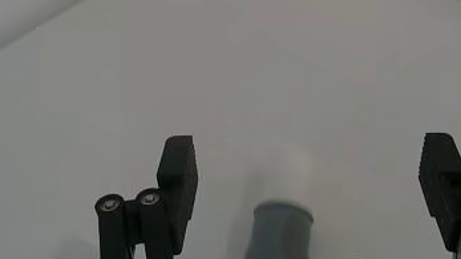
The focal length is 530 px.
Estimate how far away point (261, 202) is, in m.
0.224
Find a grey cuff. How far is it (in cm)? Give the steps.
Position in the image: (280, 231)
Endpoints: (251, 233), (310, 240)
Apparent span = √((310 − 251)² + (240 − 233)²) = 59 px
Physical span ≈ 2.4 cm
Depth = focal length × physical span / apparent span = 530 × 2.4 / 59 = 21.6 cm
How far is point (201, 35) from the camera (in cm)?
28.2
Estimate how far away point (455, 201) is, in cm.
15.2
